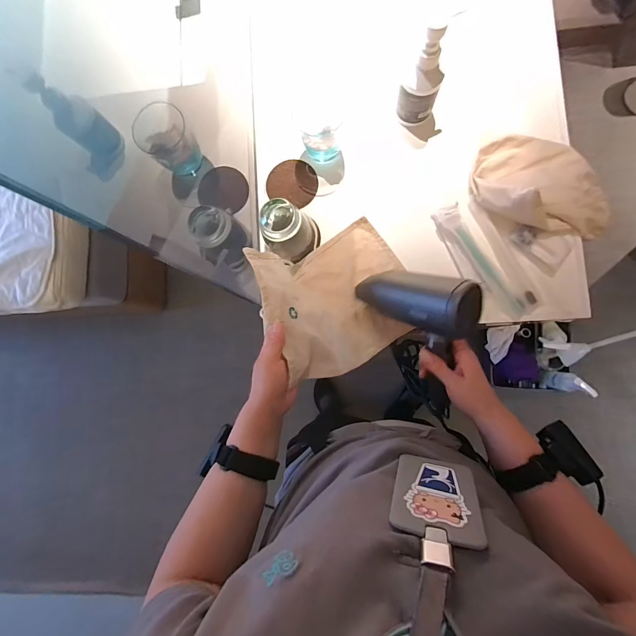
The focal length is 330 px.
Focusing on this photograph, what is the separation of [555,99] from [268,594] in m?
0.81

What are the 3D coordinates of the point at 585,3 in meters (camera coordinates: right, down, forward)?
(1.152, -1.355, 1.414)

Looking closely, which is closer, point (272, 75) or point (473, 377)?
point (473, 377)

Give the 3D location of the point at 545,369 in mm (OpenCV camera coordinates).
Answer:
(780, 175, 1125)

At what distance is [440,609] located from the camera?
0.19 m

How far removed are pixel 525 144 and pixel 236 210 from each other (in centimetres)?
51.4

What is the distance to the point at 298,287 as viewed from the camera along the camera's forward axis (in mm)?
512

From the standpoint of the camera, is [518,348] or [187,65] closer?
[187,65]

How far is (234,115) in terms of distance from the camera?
629 mm

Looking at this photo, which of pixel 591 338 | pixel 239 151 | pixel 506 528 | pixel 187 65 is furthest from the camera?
pixel 591 338

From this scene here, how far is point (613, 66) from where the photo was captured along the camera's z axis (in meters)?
1.36

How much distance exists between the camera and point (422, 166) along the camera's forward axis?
59.5 cm

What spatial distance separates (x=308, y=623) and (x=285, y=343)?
0.30 meters

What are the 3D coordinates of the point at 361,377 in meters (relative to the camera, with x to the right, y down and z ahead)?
(0.167, 0.228, 1.250)

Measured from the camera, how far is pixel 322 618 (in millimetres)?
190

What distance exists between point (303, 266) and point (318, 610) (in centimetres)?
46.4

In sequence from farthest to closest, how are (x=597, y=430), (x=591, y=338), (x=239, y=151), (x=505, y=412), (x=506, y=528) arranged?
(x=591, y=338) > (x=597, y=430) > (x=239, y=151) > (x=505, y=412) > (x=506, y=528)

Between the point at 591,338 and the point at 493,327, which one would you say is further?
the point at 591,338

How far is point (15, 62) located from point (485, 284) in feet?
3.54

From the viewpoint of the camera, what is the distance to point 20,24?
2.384ft

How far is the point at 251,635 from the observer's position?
0.18m

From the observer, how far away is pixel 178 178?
2.021ft

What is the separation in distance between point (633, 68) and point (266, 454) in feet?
6.42
